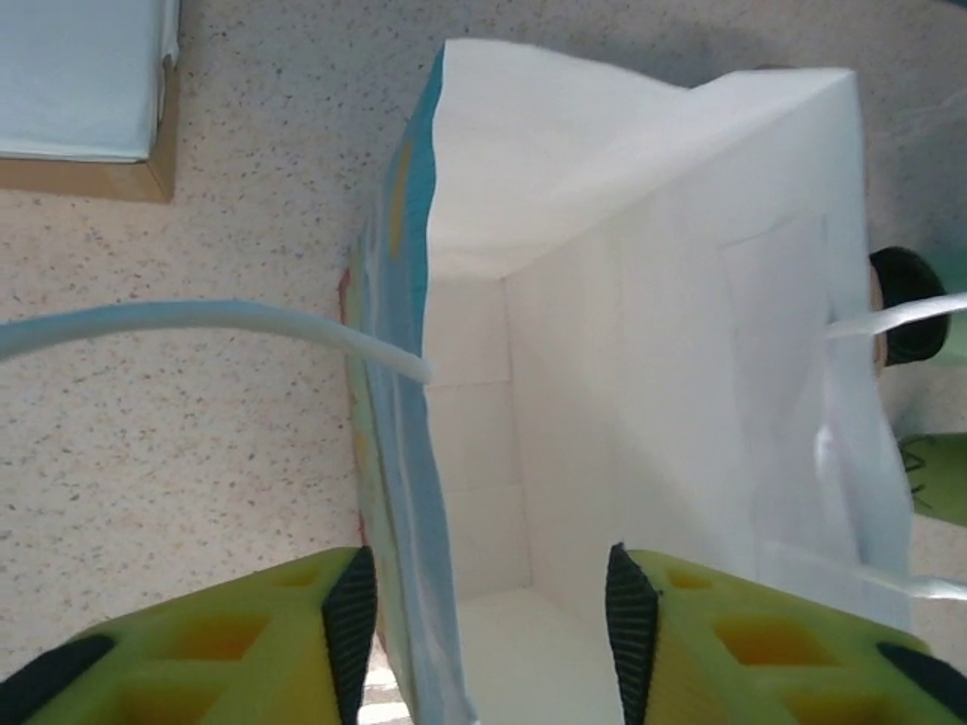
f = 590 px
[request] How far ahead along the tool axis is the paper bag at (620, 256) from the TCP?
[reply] 17.9 centimeters
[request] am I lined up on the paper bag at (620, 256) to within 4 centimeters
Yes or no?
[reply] no
